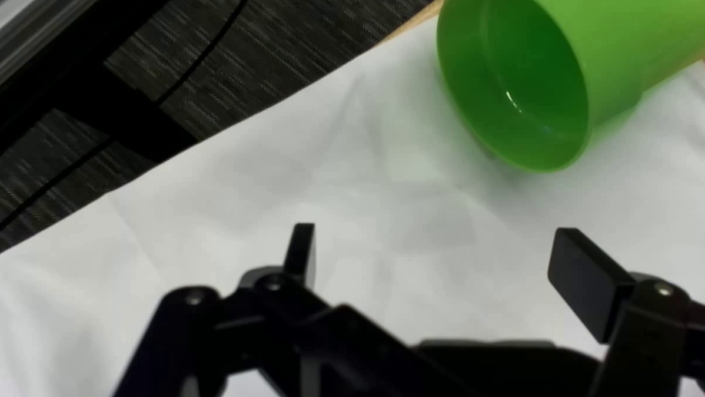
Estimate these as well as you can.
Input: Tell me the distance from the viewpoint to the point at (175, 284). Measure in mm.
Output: 217
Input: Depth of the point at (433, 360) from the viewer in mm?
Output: 79
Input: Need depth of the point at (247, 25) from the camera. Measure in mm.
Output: 1343
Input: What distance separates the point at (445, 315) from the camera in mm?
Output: 217
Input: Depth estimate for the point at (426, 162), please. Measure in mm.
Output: 228
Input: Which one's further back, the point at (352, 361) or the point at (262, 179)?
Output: point at (262, 179)
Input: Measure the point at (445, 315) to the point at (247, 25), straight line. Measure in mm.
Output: 1328
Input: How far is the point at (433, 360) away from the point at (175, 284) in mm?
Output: 173
